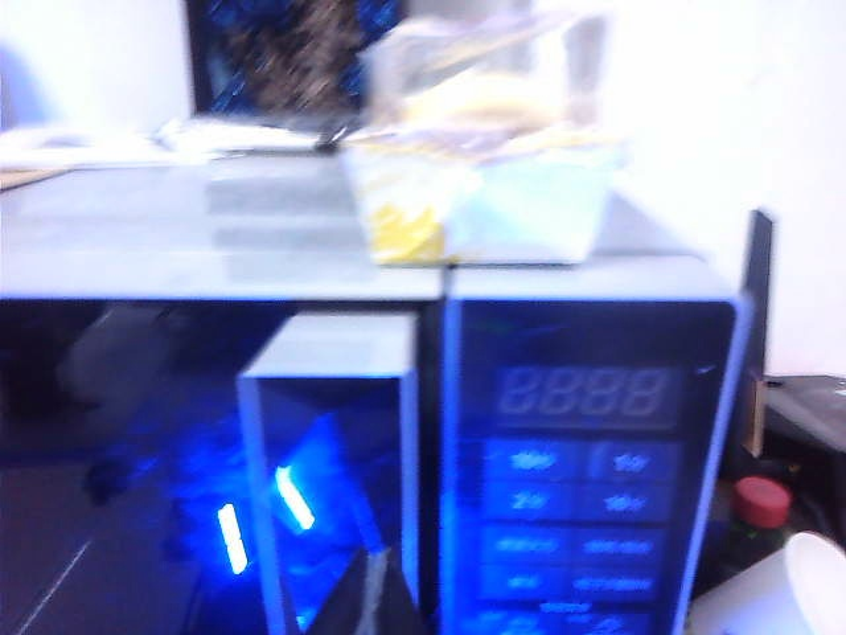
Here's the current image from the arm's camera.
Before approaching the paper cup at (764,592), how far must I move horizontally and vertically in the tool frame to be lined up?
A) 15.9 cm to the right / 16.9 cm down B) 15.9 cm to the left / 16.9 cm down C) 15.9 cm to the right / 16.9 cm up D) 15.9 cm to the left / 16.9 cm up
A
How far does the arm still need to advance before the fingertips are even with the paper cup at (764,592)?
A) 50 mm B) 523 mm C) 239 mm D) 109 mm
D
